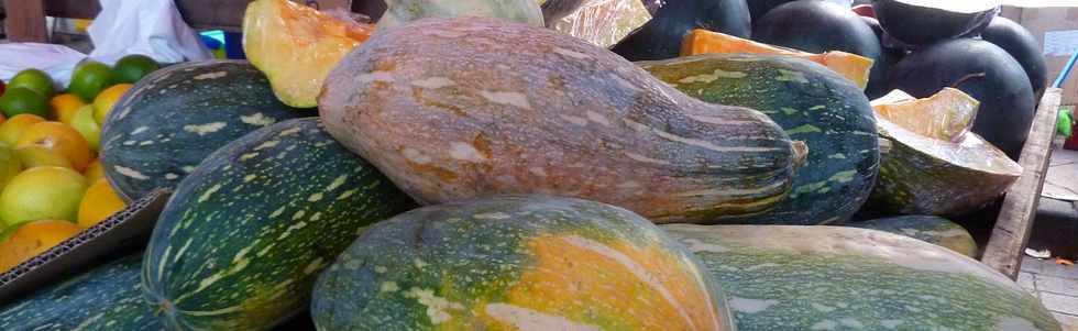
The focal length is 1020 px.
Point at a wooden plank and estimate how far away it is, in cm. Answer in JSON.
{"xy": [1023, 191], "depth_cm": 105.6}
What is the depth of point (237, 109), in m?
0.778
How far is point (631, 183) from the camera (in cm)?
65.2
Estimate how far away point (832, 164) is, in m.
0.772
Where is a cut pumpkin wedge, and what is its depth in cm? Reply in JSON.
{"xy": [749, 46], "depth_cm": 101.0}
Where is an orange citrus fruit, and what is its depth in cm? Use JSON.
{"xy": [55, 143], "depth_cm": 106.7}
